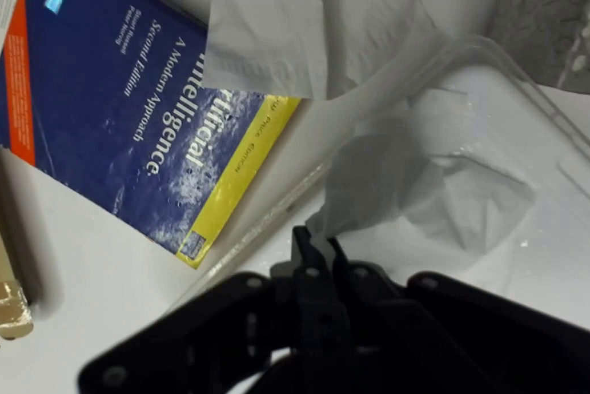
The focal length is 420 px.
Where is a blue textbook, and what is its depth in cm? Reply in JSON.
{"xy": [103, 112], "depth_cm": 35.3}
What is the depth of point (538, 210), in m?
0.229
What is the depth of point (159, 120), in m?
0.345
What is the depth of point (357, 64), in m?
0.328
